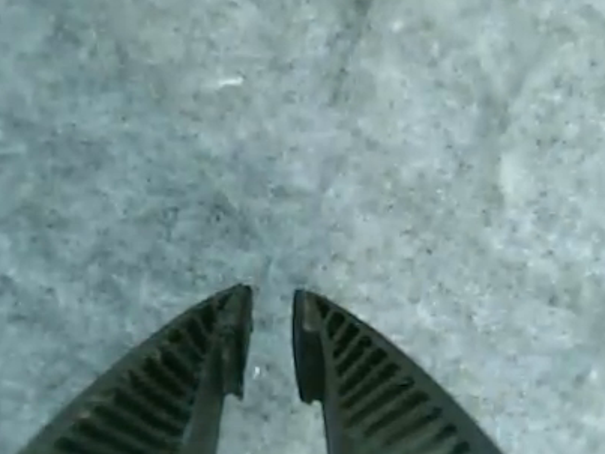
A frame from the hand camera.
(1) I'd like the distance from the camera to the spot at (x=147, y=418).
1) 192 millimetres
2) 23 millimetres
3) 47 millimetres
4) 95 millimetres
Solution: 4
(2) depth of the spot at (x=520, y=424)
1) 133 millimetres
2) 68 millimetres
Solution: 1
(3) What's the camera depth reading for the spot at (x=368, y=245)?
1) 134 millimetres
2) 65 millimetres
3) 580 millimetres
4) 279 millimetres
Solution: 1
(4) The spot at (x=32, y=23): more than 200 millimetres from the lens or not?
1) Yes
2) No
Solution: 2
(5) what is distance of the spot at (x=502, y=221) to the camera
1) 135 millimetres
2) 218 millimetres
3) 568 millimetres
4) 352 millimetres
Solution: 1
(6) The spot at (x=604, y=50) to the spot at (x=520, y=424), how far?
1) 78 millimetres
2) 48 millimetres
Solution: 1
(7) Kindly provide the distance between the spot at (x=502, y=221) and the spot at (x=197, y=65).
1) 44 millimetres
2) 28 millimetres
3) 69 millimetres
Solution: 3
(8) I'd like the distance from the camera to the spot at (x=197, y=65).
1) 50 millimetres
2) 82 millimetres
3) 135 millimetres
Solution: 3
